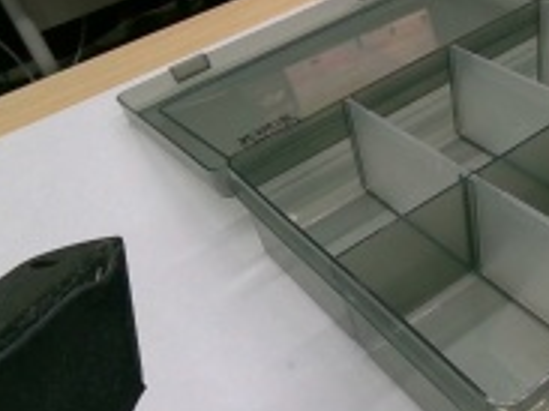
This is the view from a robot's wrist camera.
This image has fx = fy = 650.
[request] Work out how far pixel column 7, row 214 is from the camera's viewpoint.
(A) 0.646m
(B) 0.213m
(C) 0.446m
(D) 0.308m
[reply] D
[request] camera to pixel column 190, row 241 distance pls
(A) 0.261m
(B) 0.515m
(C) 2.015m
(D) 1.019m
[reply] A
[request] What distance separates pixel column 244, row 241 from the camera?
(A) 0.252m
(B) 0.165m
[reply] A
[request] How much distance separates the camera from pixel column 322, row 361?
(A) 0.043m
(B) 0.426m
(C) 0.092m
(D) 0.198m
[reply] D
